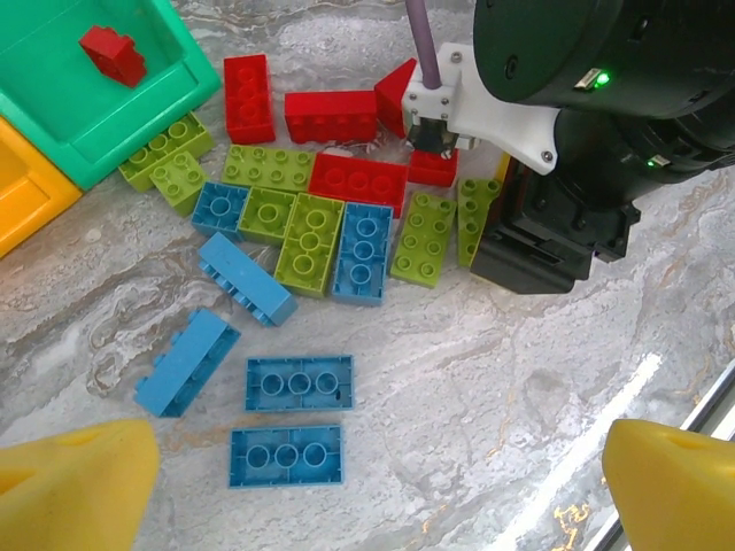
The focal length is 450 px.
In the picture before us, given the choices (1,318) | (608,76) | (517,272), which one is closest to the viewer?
(608,76)

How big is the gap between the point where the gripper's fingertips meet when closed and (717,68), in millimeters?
134

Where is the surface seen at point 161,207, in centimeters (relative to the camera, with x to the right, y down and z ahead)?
(-15.1, -4.9, 32.1)

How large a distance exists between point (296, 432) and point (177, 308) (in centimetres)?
11.8

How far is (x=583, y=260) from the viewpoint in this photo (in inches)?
9.33

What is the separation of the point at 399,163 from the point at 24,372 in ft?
0.94

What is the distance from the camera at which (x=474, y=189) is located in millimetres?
312

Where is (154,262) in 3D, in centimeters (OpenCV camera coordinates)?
(-15.0, -1.0, 30.8)

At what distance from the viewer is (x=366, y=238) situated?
29.2 centimetres

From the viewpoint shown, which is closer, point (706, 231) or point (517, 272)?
point (517, 272)

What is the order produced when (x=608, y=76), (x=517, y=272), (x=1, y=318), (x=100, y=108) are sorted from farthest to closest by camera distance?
(x=100, y=108), (x=1, y=318), (x=517, y=272), (x=608, y=76)

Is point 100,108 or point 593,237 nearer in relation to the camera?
point 593,237

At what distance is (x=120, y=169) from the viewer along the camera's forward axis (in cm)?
30.4

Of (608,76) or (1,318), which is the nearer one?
(608,76)

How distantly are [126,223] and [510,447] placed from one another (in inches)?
11.74

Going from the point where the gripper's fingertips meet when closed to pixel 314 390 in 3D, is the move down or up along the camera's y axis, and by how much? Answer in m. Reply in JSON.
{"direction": "down", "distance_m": 0.033}

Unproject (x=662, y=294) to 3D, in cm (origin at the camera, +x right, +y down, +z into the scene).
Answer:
(19.8, 1.2, 30.6)

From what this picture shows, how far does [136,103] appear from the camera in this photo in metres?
0.29

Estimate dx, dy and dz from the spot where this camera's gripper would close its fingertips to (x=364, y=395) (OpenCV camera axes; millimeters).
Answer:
(-7, 40, 191)

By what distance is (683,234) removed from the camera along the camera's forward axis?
0.32m

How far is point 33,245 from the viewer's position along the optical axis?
31.1 centimetres

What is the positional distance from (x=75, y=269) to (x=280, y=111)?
0.18 metres

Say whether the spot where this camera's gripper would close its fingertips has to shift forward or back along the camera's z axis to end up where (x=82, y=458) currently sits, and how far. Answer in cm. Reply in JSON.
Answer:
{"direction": "back", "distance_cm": 2.1}

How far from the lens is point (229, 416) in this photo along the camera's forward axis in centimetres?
27.9

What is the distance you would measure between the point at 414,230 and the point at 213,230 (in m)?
0.13

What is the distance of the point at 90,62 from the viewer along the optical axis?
353 millimetres

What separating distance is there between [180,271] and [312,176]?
111 mm
